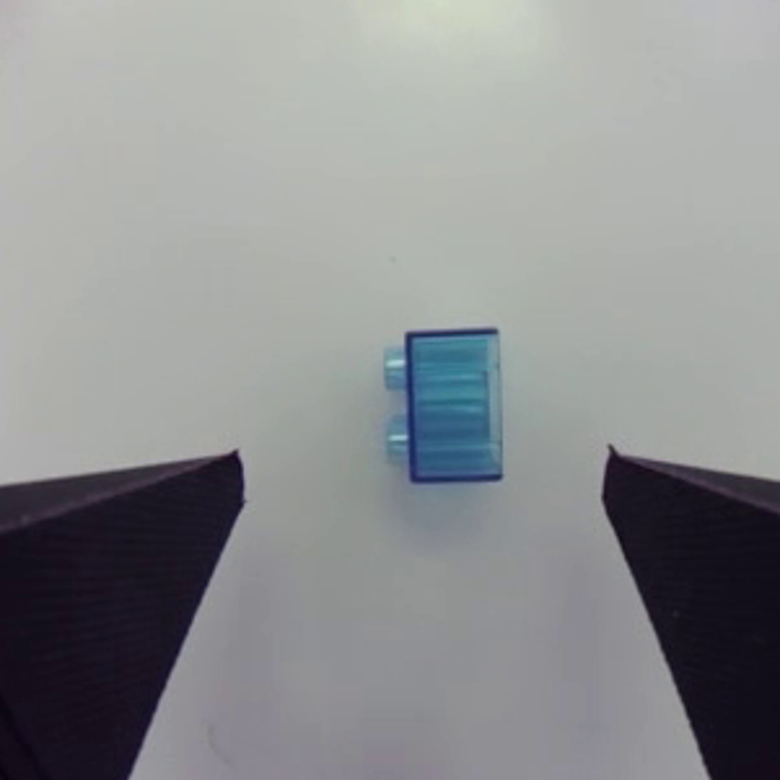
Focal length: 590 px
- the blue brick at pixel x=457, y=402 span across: 2 centimeters
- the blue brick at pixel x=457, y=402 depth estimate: 12 centimeters
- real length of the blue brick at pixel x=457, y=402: 3 centimeters
